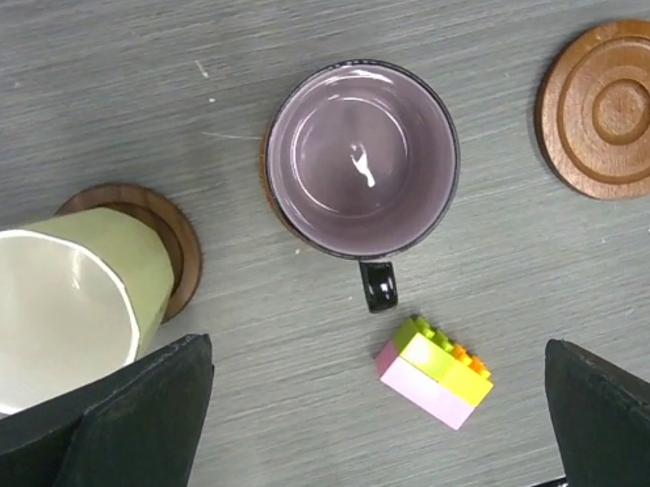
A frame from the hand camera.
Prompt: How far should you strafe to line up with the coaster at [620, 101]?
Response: 0.151 m right.

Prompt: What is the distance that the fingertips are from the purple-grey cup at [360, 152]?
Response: Around 0.217 m.

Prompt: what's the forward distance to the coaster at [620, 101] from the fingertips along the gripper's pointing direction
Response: Around 0.231 m.

